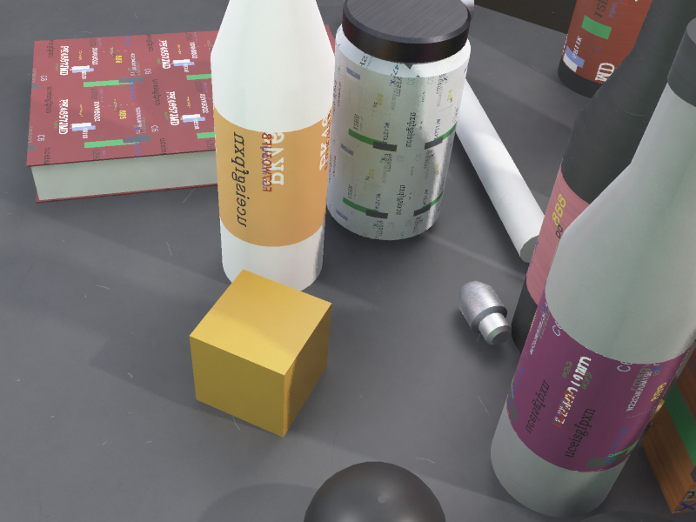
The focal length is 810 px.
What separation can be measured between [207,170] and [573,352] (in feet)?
0.972

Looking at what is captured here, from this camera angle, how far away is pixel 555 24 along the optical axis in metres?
1.044

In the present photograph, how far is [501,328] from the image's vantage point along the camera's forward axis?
43.9 cm

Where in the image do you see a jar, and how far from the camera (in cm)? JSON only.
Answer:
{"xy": [395, 113], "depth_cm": 43.6}

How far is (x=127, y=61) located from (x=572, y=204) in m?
0.355

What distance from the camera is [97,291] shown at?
18.22 inches

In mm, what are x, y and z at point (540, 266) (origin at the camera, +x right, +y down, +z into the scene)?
(98, 3, 411)

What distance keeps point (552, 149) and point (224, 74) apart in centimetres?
29.8

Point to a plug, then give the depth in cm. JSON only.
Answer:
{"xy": [485, 311], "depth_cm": 44.5}

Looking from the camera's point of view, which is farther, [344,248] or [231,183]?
[344,248]

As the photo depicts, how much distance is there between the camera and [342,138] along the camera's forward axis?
0.467m

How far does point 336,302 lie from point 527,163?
19.6 cm

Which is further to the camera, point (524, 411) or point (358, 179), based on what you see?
point (358, 179)

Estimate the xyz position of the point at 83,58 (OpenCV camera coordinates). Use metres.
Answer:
(-0.189, -0.145, 0.581)

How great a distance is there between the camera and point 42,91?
54.9 cm

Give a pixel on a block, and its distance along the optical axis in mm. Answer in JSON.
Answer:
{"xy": [261, 351], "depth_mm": 375}

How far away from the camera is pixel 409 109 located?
0.434 m

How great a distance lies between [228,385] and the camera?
393mm

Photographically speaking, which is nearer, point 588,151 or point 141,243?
point 588,151

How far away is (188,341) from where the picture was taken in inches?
17.36
